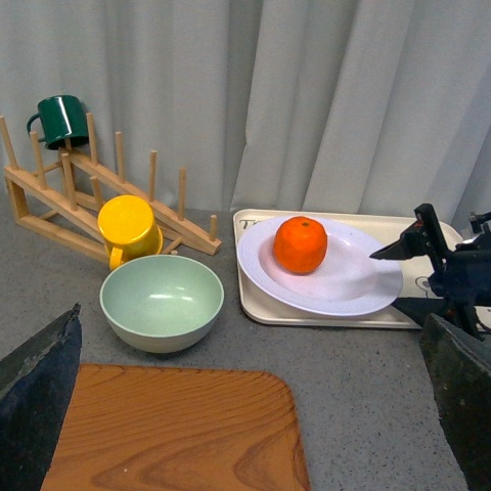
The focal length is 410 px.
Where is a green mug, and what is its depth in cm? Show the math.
Pixel: (62, 117)
Edges: (53, 97), (60, 147)
Size in pixels = sqrt((60 - 53)^2 + (147 - 97)^2) = 50 px
True size: about 8.0 cm
Depth = focal length * true size / size in pixels = 410 * 8.0 / 50 = 65.6 cm
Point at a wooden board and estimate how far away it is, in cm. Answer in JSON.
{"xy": [181, 431], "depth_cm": 37.5}
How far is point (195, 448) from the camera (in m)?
0.36
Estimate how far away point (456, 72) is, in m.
0.59
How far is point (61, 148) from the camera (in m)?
0.68
